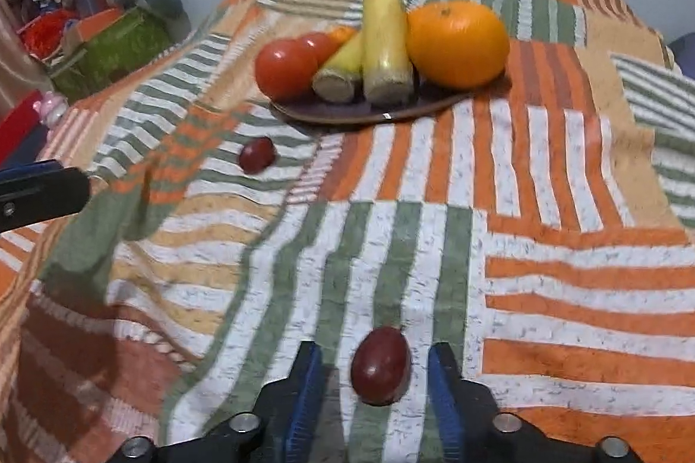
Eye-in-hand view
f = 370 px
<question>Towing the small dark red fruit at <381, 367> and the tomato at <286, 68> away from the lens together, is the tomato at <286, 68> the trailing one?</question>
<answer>no</answer>
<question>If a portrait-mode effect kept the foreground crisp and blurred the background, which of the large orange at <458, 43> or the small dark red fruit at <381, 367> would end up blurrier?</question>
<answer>the large orange</answer>
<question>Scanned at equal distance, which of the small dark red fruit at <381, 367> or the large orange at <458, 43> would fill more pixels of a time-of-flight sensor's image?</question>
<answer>the large orange</answer>
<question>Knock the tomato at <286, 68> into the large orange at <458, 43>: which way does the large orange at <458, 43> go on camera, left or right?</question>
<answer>right</answer>
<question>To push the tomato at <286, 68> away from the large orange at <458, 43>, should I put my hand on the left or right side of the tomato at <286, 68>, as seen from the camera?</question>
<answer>right</answer>
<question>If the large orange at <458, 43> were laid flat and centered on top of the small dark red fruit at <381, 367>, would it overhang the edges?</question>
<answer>yes</answer>
